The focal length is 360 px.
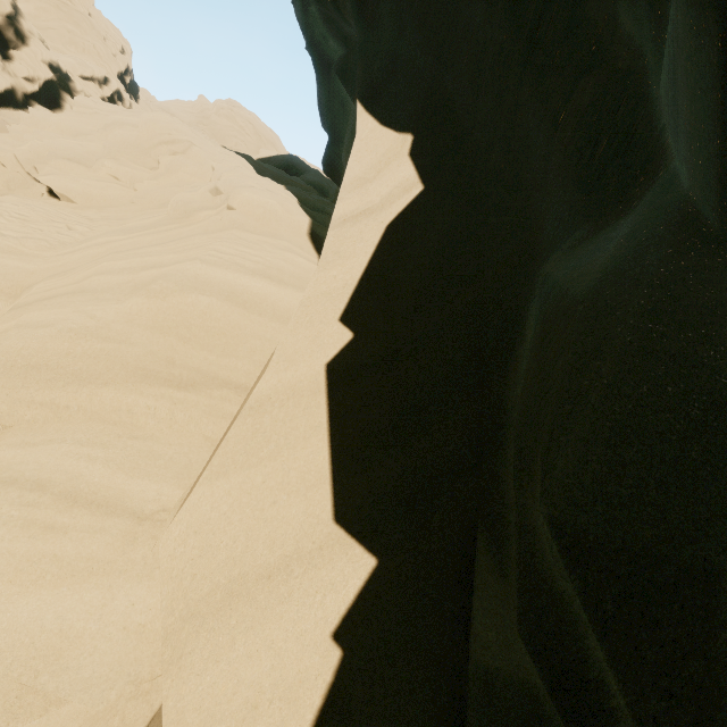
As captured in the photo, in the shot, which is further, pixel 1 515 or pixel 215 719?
pixel 1 515

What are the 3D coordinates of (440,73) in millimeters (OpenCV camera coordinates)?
(860, -3256, 4078)

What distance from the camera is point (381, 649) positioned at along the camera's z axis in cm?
214

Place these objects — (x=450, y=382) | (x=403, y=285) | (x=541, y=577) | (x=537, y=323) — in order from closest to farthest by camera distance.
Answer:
(x=541, y=577) → (x=537, y=323) → (x=450, y=382) → (x=403, y=285)

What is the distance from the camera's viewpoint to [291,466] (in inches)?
110

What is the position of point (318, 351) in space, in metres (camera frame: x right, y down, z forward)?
(-0.40, -0.11, 3.27)

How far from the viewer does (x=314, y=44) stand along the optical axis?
11031mm

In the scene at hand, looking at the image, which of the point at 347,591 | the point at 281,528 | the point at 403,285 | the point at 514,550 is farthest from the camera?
the point at 403,285

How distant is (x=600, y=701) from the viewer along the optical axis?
1.18m

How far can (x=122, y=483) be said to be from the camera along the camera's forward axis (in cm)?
364

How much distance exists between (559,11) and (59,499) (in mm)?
5851

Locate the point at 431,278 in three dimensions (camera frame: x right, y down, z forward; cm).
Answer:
(62, -78, 336)

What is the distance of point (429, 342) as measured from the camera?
304cm

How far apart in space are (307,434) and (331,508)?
1.98 feet

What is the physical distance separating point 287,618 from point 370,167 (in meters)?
4.55

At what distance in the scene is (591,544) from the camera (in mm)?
897

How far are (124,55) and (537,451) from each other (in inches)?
3122

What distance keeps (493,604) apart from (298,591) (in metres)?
1.21

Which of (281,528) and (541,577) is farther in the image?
(281,528)

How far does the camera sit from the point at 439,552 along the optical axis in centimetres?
231

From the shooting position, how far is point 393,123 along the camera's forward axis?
4.50 metres

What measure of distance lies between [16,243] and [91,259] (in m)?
1.93

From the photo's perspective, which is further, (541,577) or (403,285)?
(403,285)
